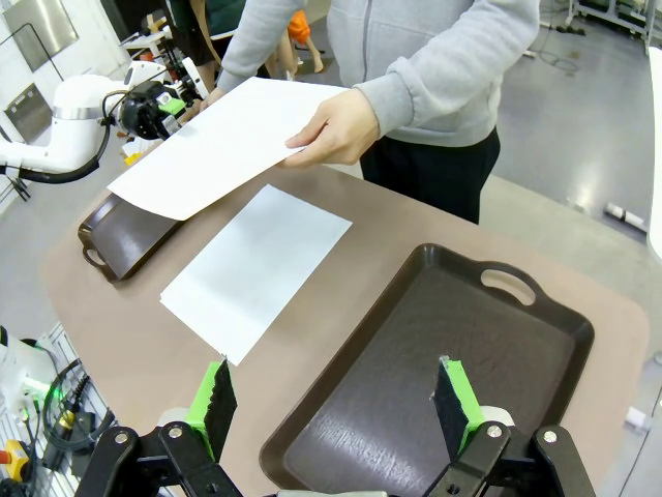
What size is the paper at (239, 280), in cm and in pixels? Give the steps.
Real size ≈ 29.6 cm
Endpoints: (196, 332), (306, 202)
Apparent size = sqrt((306 - 196)^2 + (332 - 202)^2) = 170 px
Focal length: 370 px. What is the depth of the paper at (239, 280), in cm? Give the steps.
Depth = focal length * real size / apparent size = 370 * 29.6 / 170 = 64.4 cm
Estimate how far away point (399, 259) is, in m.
0.564
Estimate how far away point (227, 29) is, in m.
1.583
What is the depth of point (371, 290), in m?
0.542
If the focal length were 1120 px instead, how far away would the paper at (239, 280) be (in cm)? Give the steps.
Depth = focal length * real size / apparent size = 1120 * 29.6 / 170 = 195.0 cm
